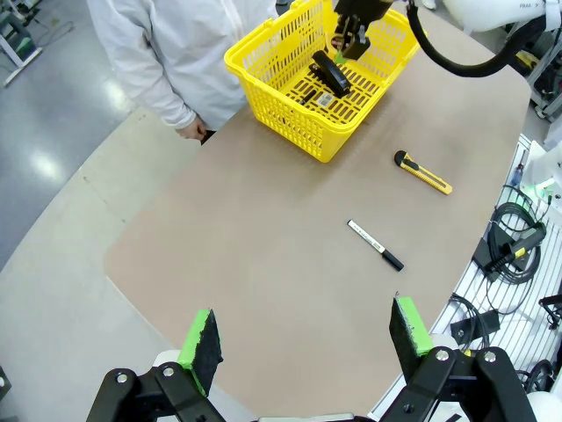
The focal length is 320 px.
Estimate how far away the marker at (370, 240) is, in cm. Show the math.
Physical span ≈ 13.6 cm
Opposite edges: (350, 221), (401, 269)
Span in the image = √((401 - 350)² + (269 - 221)²) = 70 px
Depth = focal length · physical span / span in the image = 320 · 13.6 / 70 = 62.2 cm
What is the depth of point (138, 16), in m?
0.514
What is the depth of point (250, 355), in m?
0.528
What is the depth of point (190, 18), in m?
0.574
